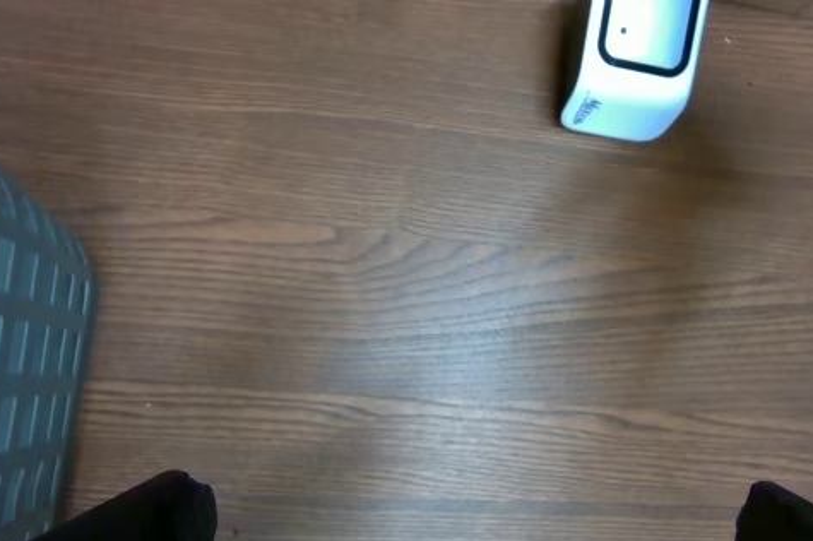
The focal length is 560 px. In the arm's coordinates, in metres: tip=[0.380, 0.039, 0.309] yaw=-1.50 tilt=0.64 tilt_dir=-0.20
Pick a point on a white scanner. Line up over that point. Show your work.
White scanner: at (635, 52)
Going straight down, the gripper lands at: (381, 425)
Gap right in the picture ~ 0.174 m
Gap up in the picture ~ 0.271 m
Picture right, in the arm's axes = (cos(yaw), sin(yaw)) = (cos(-1.50), sin(-1.50)) = (0.071, -0.997)
Picture up, in the arm's axes = (-sin(yaw), cos(yaw)) = (0.997, 0.071)
Move = gap right * picture right + gap up * picture up = 0.174 * (0.071, -0.997) + 0.271 * (0.997, 0.071) = (0.283, -0.154) m
Goal = tip + move = (0.380, 0.039) + (0.283, -0.154) = (0.663, -0.115) m
Length of the move = sqrt(0.283**2 + (-0.154)**2) = 0.322 m
Lined up before moving (within 0.02 m)? 0.322 >= 0.02, so no
